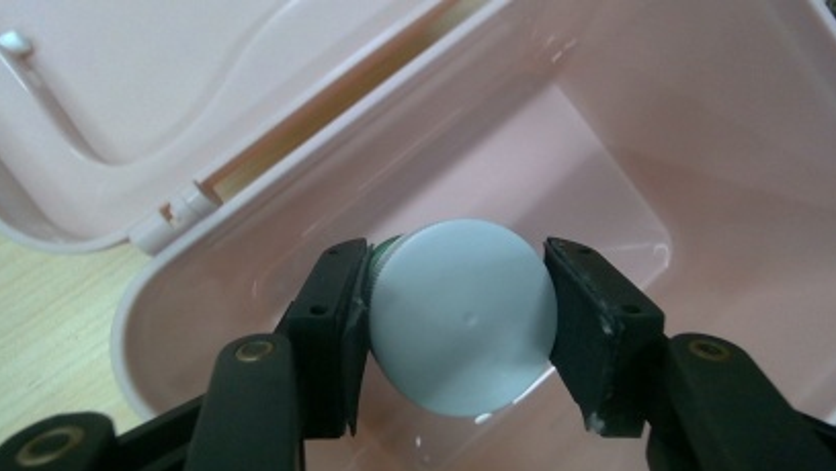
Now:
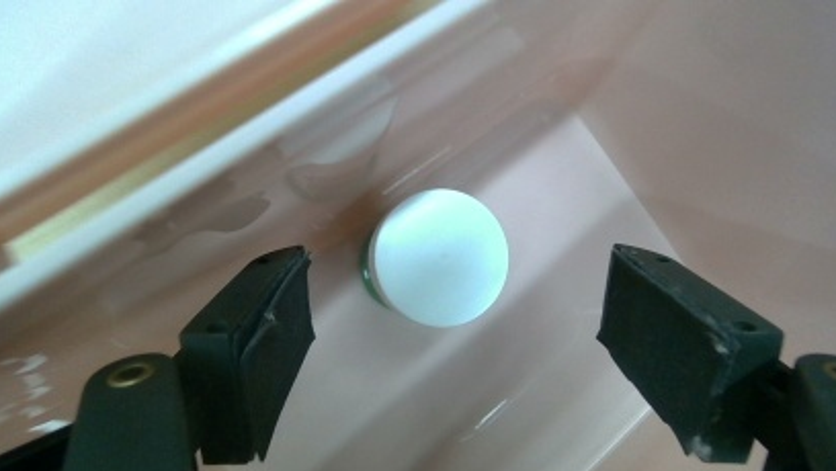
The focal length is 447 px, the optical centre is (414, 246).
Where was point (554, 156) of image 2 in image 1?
[536, 119]
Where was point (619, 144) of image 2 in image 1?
[589, 106]
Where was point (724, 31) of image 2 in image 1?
[645, 23]
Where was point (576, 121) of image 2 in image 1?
[555, 88]
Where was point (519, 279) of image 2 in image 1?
[509, 217]
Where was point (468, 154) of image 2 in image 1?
[467, 121]
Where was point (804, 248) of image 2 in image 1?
[719, 183]
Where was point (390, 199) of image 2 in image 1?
[408, 159]
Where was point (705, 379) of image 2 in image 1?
on the gripper
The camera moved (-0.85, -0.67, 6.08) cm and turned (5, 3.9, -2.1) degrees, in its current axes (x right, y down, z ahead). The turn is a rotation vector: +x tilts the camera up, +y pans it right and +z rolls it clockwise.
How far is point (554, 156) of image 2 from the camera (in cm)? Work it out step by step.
Same point in image 1: (536, 119)
Lens distortion: small
With the camera's turn undone = (536, 119) rotated by (-5, -3.9, 2.1) degrees = (505, 166)
Parallax in x = 505 - 554 = -49 px
Pixels from centre = 505 - 414 = 91 px
Depth = (focal length * move right - pixels from centre * move ahead) / parallax = (447 * (-0.85) - 91 * 6.08) / (-49) = (-379.95 - 553.28) / (-49) = -933.23 / (-49) = 19.0 cm
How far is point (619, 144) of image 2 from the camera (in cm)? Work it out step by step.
Same point in image 1: (589, 106)
Lens distortion: small
With the camera's turn undone = (589, 106) rotated by (-5, -3.9, 2.1) degrees = (555, 156)
Parallax in x = 555 - 619 = -64 px
Pixels from centre = 555 - 414 = 141 px
Depth = (focal length * move right - pixels from centre * move ahead) / parallax = (447 * (-0.85) - 141 * 6.08) / (-64) = (-379.95 - 857.28) / (-64) = -1237.23 / (-64) = 19.3 cm
